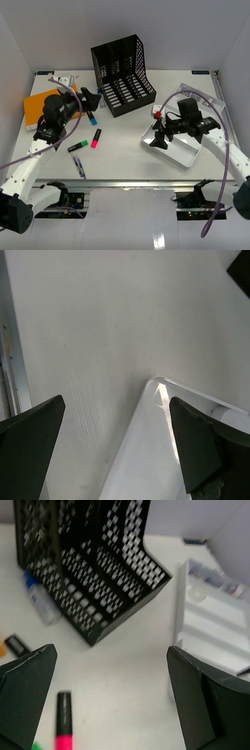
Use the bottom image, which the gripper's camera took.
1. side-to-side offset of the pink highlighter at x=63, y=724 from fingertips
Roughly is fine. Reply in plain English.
To line the gripper up with the pink highlighter at x=63, y=724, it needs to move 85 mm left.
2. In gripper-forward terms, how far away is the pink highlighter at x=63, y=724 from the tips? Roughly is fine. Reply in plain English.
To be level with the pink highlighter at x=63, y=724, the gripper must still advance 6 mm.
